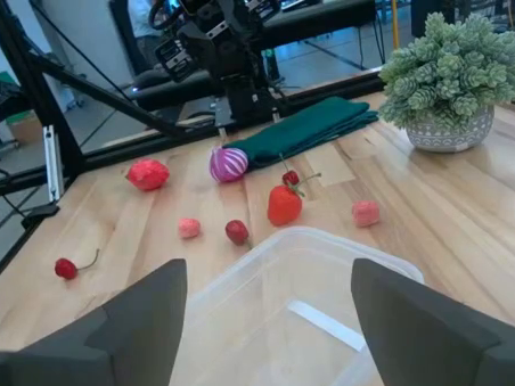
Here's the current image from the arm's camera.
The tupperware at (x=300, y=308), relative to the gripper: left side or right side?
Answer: Right.
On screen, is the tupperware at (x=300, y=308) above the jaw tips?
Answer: No.
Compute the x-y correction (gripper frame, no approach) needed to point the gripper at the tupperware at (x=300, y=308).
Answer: Right: 38mm, down: 126mm.
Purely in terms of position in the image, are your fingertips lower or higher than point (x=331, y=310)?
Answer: Higher.
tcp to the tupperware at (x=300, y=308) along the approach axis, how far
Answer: Approx. 157mm.
